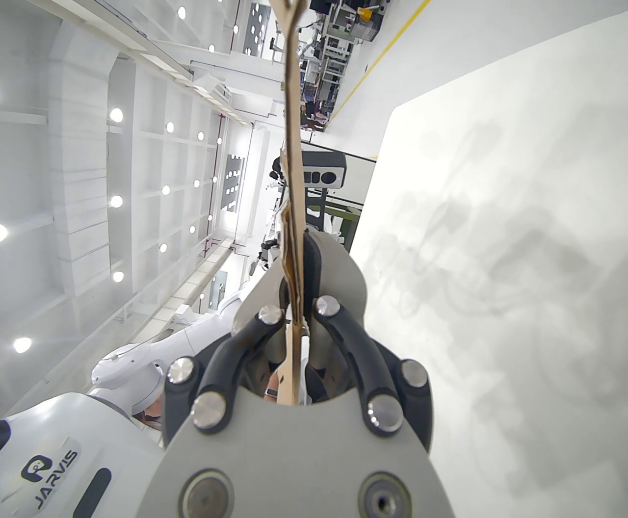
Question: Please tell me the depth of the spot at pixel <179, 181> as seen from the camera. (Unit: m)
Answer: About 5.40 metres

Question: Is the spot at pixel <227, 262> less than 4.1 metres away from where the picture was taken? (Y/N)
Answer: N

Question: Say how much deeper the spot at pixel <141, 320> sits than the spot at pixel <133, 45>. (Unit: m)
Answer: About 1.66 metres

Question: Camera distance of the spot at pixel <235, 38> in m?
Answer: About 4.95 metres

Question: Give me the range from the camera to the spot at pixel <179, 141>. (Unit: m)
Answer: About 5.04 metres

Question: How far away does the spot at pixel <470, 477> sit from the point where this was shot in m?
Answer: About 0.19 metres

Question: how far between the spot at pixel <227, 262> and the spot at pixel <470, 477>
(Unit: m)
Answer: About 6.43 metres

